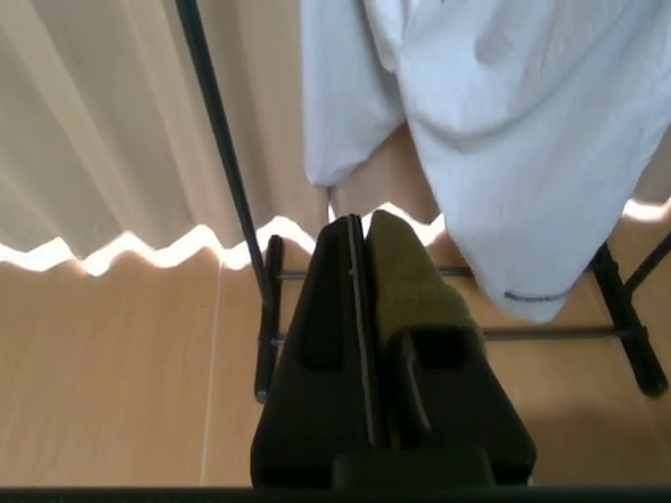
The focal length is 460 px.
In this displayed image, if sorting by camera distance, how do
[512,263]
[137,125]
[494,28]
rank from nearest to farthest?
[494,28] < [512,263] < [137,125]

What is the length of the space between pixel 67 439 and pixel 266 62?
2.620 feet

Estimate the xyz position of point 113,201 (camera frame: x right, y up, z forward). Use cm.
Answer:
(-46.5, 10.5, 95.0)

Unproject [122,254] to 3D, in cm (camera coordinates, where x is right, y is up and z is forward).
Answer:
(-52.2, -0.8, 111.1)

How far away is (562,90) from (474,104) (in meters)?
0.10

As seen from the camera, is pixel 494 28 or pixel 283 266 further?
pixel 283 266

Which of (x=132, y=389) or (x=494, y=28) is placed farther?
(x=132, y=389)

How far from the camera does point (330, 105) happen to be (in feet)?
2.37

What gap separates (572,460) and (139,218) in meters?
0.98

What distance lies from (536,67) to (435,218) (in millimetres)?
661

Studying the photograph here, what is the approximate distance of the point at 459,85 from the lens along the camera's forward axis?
1.673ft

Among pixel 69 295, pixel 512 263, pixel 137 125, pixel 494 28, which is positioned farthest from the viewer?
pixel 69 295

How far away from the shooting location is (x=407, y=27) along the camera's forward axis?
0.51m

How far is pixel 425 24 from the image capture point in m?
0.49

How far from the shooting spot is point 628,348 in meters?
0.92

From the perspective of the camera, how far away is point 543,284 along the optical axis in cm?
63.9

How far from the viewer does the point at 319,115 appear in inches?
28.09

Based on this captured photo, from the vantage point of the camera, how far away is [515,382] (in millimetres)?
900

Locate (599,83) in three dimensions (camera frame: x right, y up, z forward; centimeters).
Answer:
(23.4, 15.0, 40.4)

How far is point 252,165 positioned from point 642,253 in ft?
2.94

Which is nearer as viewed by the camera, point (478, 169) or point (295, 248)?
point (478, 169)

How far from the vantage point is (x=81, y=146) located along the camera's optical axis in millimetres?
818

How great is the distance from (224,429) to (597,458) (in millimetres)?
689
